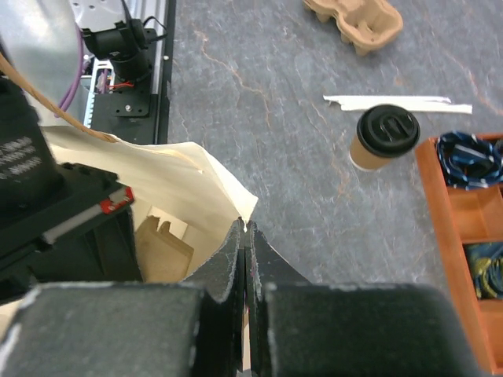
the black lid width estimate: 8.8 cm.
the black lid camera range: 43.9 cm.
